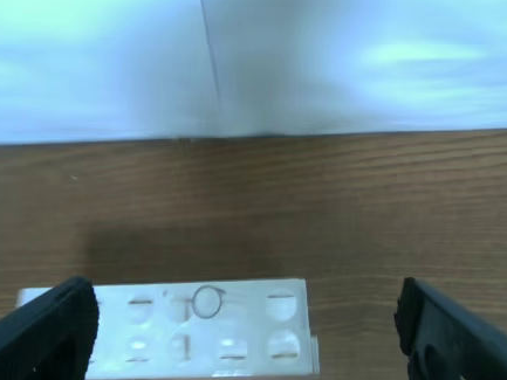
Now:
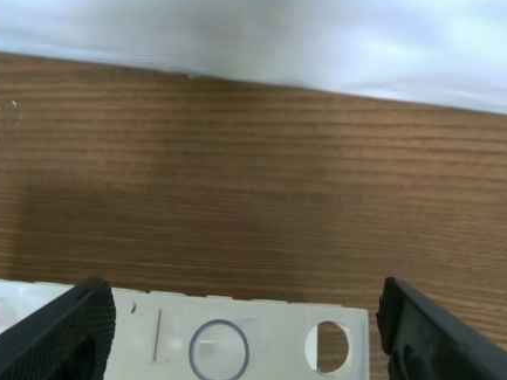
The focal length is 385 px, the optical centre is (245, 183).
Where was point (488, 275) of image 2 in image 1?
[429, 255]
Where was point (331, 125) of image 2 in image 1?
[298, 160]
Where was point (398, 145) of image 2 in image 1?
[350, 167]
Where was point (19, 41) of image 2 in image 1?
[72, 134]
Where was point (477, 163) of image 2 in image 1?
[412, 172]
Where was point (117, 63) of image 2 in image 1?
[140, 139]
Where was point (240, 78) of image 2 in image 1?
[227, 136]
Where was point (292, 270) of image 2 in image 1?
[279, 269]
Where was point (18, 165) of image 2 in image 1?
[81, 220]
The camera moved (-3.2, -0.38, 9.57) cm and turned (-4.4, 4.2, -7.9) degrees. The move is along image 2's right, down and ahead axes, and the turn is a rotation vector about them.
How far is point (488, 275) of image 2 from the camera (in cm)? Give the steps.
Same point in image 1: (429, 255)
Lens distortion: small
With the camera's turn undone = (429, 255) rotated by (4.4, -4.2, 7.9) degrees = (384, 245)
Disparity in x = 384 - 488 = -104 px
Pixels from centre = 384 - 245 = 139 px
Depth = (focal length × move right - pixels from centre × move ahead) / disparity = (385 × (-3.2) - 139 × 9.57) / (-104) = (-1232 - 1330.23) / (-104) = -2562.23 / (-104) = 24.6 cm
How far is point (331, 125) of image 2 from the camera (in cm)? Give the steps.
Same point in image 1: (298, 160)
Lens distortion: small
With the camera's turn undone = (298, 160) rotated by (4.4, -4.2, 7.9) degrees = (275, 136)
Disparity in x = 275 - 331 = -56 px
Pixels from centre = 275 - 245 = 30 px
Depth = (focal length × move right - pixels from centre × move ahead) / disparity = (385 × (-3.2) - 30 × 9.57) / (-56) = (-1232 - 287.1) / (-56) = -1519.1 / (-56) = 27.1 cm
